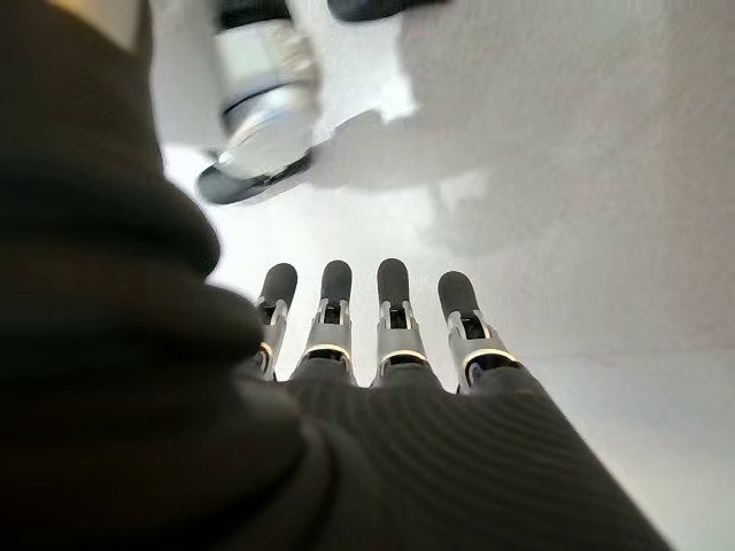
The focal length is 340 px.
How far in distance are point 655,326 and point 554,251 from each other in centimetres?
17.1

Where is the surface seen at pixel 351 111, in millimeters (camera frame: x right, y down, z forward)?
(19, -233, 480)

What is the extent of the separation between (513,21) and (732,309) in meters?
0.458

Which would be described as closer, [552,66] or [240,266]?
[552,66]

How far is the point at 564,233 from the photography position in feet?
1.511

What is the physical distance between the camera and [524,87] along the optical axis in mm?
411

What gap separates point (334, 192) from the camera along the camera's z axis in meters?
0.537

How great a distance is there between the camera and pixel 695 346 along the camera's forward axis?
459mm

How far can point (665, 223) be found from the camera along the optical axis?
421 millimetres

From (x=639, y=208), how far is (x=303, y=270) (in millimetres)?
481

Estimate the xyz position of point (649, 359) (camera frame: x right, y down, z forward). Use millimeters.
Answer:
(444, 118, 484)

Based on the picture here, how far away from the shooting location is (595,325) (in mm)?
487

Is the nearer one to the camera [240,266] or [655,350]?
[655,350]

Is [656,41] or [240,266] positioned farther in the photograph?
[240,266]

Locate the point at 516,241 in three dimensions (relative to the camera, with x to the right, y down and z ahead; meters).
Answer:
(0.251, -0.051, 0.484)

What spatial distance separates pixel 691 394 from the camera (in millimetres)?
485

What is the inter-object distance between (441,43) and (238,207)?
0.389 m

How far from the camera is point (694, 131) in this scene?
38.5 centimetres

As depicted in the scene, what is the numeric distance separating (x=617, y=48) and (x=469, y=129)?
16.8cm

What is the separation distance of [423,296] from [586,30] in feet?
1.246

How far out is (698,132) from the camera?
1.262ft
